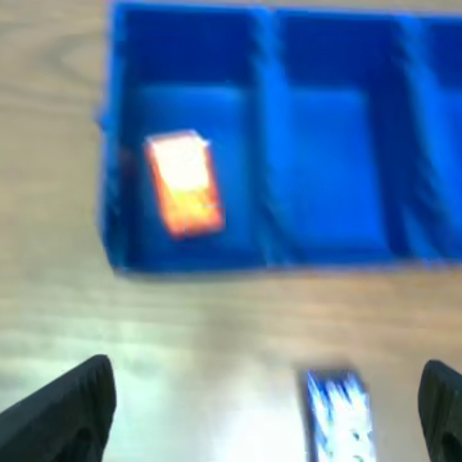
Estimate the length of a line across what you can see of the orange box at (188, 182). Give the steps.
Physical span ≈ 3.8 cm
Opposite edges: (155, 189), (215, 177)
Apparent span = √((215 − 155)² + (189 − 177)²) = 61 px
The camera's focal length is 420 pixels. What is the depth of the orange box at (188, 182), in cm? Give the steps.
Distance from the camera = focal length × physical span / apparent span = 420 × 3.8 / 61 = 26.2 cm
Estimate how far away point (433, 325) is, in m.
0.305
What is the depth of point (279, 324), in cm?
29.2
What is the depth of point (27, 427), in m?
0.069
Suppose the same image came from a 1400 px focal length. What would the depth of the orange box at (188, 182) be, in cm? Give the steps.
Distance from the camera = focal length × physical span / apparent span = 1400 × 3.8 / 61 = 87.2 cm
